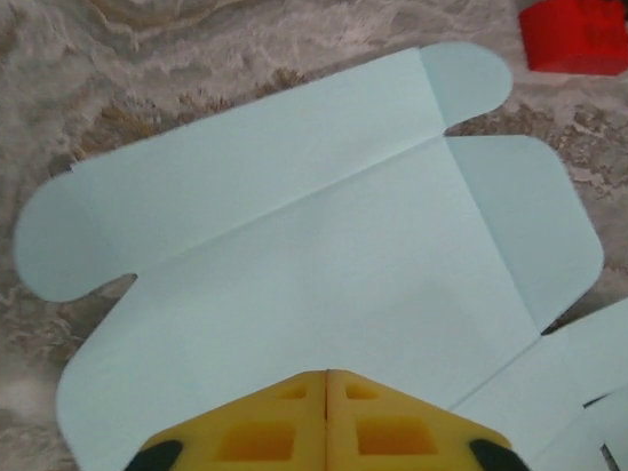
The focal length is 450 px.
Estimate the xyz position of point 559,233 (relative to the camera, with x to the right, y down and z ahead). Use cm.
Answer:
(12.0, -0.1, 21.6)

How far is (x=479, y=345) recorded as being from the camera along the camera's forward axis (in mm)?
192

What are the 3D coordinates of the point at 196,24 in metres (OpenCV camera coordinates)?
(-0.045, -0.081, 0.171)

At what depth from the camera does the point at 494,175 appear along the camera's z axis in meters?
0.208

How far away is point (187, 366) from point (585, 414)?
18.0cm

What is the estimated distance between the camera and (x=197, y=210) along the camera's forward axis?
0.528ft

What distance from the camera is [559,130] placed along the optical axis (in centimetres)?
22.6

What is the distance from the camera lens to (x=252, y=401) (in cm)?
7.6

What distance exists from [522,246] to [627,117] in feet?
0.368

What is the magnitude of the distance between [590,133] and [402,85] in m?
0.114

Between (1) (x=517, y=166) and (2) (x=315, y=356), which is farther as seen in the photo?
(1) (x=517, y=166)

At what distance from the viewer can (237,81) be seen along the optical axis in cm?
17.3

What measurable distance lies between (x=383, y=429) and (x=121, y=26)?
0.161 meters

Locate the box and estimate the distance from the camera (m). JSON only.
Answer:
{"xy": [324, 250], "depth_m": 0.175}

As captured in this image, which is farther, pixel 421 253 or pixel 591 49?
pixel 591 49

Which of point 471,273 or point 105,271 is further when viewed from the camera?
point 471,273

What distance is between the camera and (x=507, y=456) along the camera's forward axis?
0.193 feet

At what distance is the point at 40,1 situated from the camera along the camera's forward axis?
0.153m
